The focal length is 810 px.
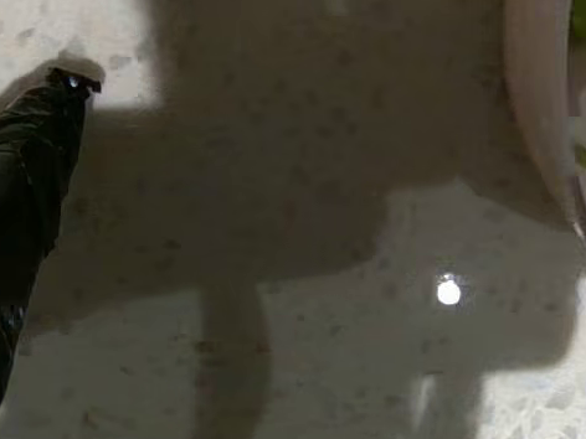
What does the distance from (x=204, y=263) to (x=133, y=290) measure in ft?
0.050

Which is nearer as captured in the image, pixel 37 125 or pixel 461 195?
pixel 37 125

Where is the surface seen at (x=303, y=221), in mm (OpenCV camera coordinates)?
(2, 0, 170)

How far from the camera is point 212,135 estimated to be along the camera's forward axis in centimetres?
16.2

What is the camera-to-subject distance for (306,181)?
6.61 inches

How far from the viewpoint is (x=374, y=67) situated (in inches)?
6.46

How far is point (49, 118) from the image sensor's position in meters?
0.129

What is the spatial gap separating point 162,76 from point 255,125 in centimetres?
2.1

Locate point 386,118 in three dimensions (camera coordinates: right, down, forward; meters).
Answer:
(0.020, -0.021, 0.167)

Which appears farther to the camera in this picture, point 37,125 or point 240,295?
point 240,295

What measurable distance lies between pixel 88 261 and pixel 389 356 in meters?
0.068

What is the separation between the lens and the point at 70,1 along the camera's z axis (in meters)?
0.151

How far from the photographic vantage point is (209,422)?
176mm

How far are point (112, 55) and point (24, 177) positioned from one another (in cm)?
4.9

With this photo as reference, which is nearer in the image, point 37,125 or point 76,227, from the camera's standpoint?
point 37,125

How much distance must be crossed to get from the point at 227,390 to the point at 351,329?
0.097 feet

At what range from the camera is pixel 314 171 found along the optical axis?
16.8 cm

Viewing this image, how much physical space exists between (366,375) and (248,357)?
27 millimetres

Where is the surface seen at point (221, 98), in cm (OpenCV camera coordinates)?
(-1.4, -2.4, 16.1)

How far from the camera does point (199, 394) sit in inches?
6.87

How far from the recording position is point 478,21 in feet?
0.541
